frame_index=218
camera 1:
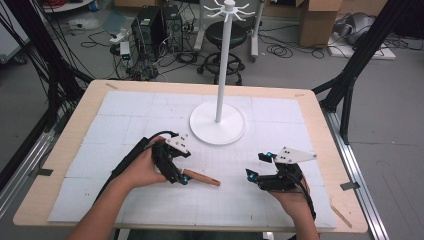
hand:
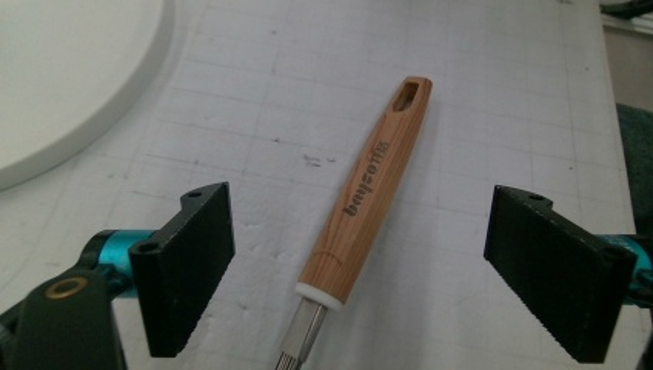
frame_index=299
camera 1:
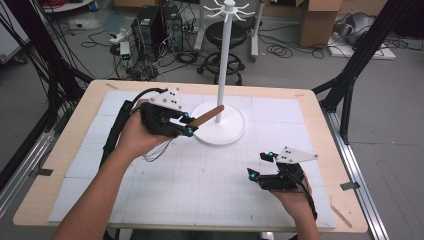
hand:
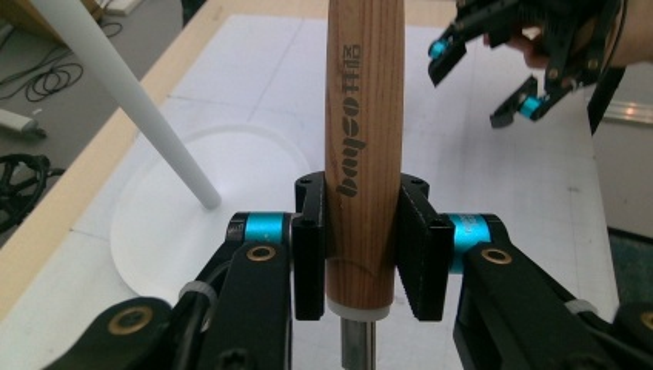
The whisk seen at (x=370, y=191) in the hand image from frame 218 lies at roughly 14 cm from the camera.
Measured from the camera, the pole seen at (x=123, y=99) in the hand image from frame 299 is 21 cm away.
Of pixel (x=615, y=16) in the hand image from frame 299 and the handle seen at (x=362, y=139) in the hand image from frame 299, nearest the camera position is the handle seen at (x=362, y=139) in the hand image from frame 299.
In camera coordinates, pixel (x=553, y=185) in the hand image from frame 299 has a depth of 32 cm.
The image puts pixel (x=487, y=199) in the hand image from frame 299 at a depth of 32 cm.
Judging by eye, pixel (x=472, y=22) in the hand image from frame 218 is 20 cm from the camera.
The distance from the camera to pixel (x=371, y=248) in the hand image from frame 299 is 8 cm.
